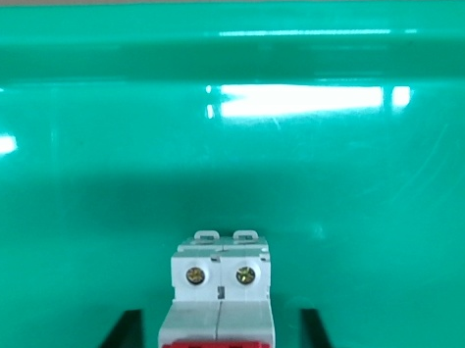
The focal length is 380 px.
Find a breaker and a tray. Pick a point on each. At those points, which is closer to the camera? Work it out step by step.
Breaker: at (219, 332), depth ~ 12.2 cm
Tray: at (224, 37), depth ~ 14.3 cm
Depths: 12.2 < 14.3
Closer to the camera: breaker
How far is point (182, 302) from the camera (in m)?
0.137
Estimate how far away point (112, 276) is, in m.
0.177
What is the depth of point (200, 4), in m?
0.137
